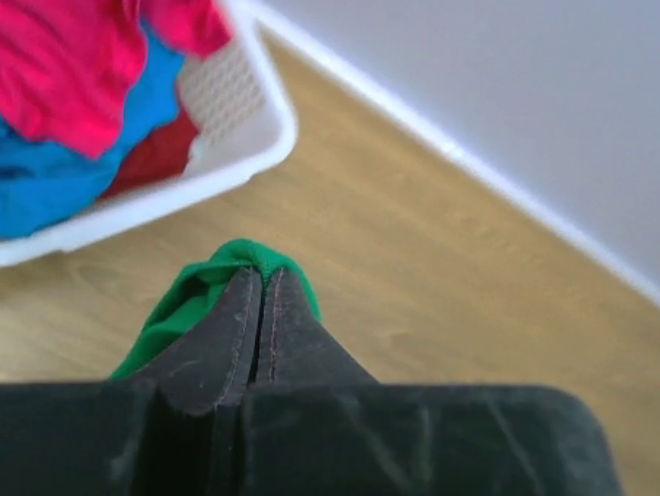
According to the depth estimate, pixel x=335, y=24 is 58.4 centimeters from the camera.
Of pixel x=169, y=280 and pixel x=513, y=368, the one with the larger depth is pixel x=513, y=368.
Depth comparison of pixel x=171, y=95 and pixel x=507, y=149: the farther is pixel x=507, y=149.
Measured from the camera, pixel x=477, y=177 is 70.6 centimeters away.
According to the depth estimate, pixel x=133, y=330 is 44.8 centimeters from the camera.
